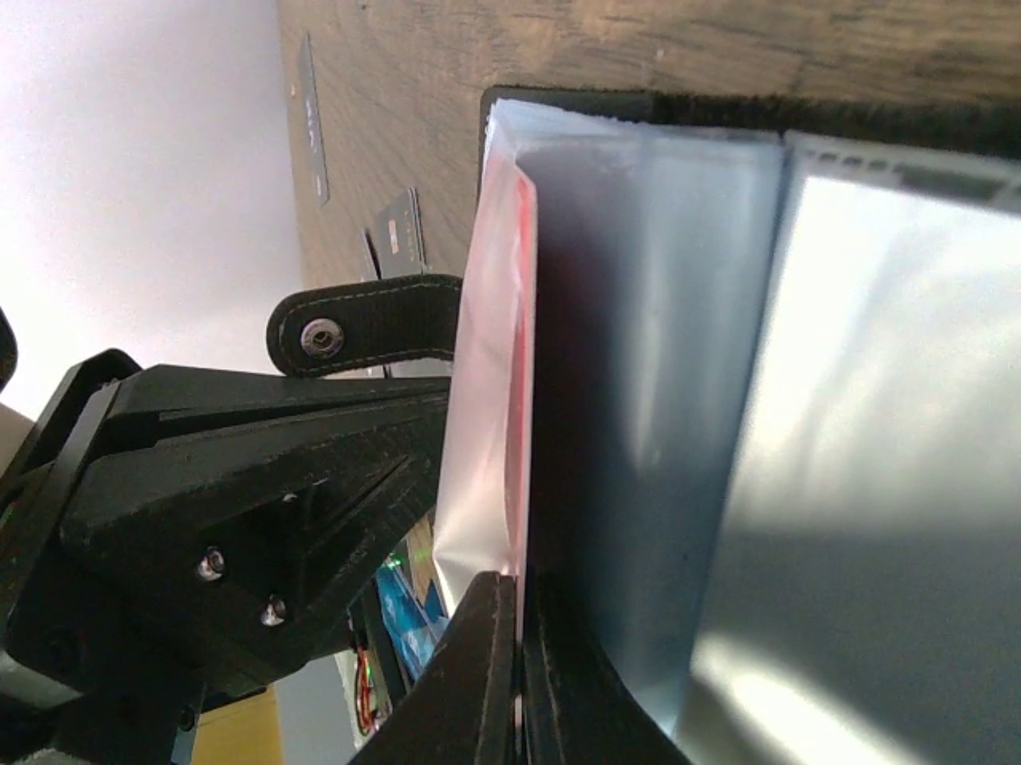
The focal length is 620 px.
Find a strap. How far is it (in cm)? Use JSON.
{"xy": [345, 327], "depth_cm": 12.9}
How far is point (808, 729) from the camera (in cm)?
6.5
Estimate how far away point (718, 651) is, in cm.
7.7
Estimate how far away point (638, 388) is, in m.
0.074
